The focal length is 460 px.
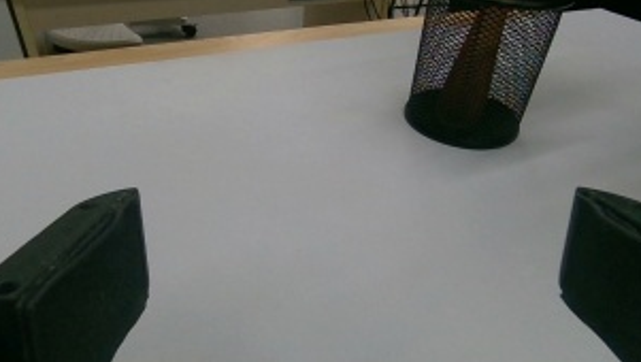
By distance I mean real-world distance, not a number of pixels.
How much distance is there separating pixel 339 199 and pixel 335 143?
6.0 cm

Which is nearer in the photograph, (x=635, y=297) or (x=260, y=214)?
(x=635, y=297)

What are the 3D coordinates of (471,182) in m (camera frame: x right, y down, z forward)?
(0.092, 0.001, 0.284)

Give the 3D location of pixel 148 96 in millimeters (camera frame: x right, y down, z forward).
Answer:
(-131, -64, 345)

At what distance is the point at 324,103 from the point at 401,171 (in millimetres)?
97

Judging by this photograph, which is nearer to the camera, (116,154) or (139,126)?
(116,154)

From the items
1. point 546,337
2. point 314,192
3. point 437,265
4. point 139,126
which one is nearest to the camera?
point 546,337

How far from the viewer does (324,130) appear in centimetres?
32.1

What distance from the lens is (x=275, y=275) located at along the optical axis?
211mm

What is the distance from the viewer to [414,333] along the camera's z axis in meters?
0.192

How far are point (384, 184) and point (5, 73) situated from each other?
354 millimetres

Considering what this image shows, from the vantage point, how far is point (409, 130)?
32.9cm

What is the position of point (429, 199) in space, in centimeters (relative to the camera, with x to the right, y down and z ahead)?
(6.2, 1.0, 26.8)

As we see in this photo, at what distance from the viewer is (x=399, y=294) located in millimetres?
208

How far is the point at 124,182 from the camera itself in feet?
0.844

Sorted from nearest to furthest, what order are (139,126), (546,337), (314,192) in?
(546,337) → (314,192) → (139,126)

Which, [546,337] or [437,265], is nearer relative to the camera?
[546,337]

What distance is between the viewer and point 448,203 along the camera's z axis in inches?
10.45

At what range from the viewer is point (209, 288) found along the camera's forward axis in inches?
7.95

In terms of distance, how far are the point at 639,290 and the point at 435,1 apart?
246 mm

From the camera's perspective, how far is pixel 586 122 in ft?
1.188

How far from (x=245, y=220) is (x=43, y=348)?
182mm

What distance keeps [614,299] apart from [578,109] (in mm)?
346
